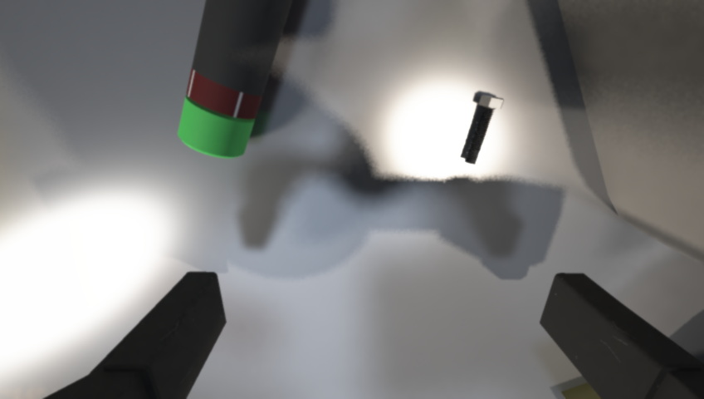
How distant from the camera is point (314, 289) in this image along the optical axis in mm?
120

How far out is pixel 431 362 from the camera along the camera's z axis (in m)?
0.137

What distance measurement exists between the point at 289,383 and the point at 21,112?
0.504ft

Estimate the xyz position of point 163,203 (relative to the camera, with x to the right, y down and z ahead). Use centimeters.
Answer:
(-7.0, 0.1, 10.5)

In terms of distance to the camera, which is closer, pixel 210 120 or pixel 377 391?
pixel 210 120

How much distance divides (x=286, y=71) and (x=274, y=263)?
2.82 inches

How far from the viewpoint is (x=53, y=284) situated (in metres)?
0.121

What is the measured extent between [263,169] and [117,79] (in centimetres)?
5.1

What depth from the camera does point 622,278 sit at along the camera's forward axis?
0.115 metres

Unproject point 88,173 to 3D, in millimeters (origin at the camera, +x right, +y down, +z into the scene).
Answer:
(-94, -9, 100)

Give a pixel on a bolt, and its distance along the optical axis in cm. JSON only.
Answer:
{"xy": [482, 126], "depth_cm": 8.7}

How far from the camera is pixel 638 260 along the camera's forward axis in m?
0.112

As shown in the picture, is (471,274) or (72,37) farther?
(471,274)

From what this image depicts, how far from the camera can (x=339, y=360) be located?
0.137m

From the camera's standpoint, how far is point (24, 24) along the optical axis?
0.082 m

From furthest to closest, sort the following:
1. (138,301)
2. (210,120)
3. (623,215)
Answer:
(138,301), (623,215), (210,120)

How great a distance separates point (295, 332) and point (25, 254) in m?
0.115

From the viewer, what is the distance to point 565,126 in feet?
0.301
